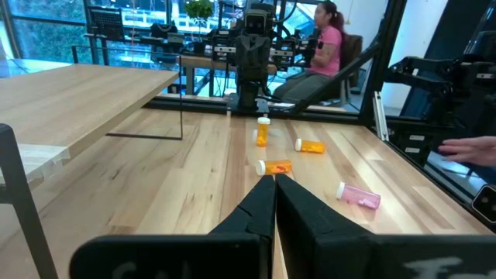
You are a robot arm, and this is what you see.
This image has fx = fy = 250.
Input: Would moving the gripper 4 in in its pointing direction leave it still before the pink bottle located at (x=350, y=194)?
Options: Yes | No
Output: Yes
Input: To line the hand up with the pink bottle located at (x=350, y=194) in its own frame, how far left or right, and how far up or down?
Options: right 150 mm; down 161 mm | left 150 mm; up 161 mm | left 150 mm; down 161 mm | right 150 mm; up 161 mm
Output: right 150 mm; down 161 mm
